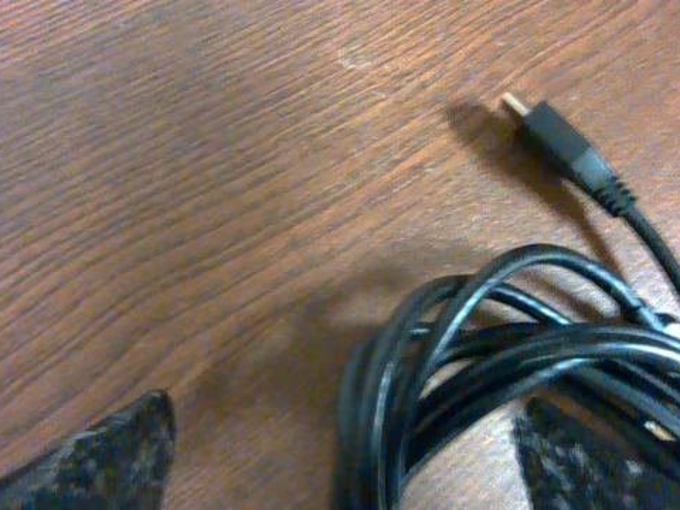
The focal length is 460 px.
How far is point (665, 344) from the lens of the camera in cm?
10.9

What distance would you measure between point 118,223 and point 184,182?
0.072ft

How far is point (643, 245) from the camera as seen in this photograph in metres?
0.14

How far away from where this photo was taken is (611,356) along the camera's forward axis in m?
0.11

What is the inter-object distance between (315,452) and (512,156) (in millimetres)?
113

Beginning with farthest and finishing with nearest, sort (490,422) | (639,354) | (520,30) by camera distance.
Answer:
(520,30)
(490,422)
(639,354)

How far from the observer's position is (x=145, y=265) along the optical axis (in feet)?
0.43

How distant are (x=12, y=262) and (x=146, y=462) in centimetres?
7.9

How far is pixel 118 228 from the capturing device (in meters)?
0.13

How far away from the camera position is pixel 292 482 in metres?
0.12

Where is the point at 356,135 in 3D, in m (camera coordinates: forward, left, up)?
(0.150, -0.005, 0.039)

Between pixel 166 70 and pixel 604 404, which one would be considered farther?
pixel 166 70

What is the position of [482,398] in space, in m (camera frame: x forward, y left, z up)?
(0.110, -0.035, -0.035)

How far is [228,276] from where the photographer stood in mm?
133

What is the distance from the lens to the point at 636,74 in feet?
0.56

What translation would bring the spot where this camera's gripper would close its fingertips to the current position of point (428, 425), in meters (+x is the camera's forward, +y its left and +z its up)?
(0.015, -0.019, -0.007)

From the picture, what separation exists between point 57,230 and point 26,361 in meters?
0.04

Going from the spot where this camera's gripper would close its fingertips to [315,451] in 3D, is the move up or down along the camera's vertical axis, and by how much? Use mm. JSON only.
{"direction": "down", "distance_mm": 18}

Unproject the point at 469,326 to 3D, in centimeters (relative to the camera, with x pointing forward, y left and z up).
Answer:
(13.6, -3.9, -2.1)

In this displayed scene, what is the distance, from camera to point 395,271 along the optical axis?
13.9 centimetres

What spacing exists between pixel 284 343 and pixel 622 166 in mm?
133

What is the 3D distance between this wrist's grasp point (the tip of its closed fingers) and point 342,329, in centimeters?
3.9

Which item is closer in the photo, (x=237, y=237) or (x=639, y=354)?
(x=639, y=354)

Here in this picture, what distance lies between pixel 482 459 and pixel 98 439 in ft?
0.33

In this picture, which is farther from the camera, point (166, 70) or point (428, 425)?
point (166, 70)

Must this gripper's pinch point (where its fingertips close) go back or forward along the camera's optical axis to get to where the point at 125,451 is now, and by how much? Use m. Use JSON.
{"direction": "back", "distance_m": 0.021}

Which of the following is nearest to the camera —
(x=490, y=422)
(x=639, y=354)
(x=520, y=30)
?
(x=639, y=354)
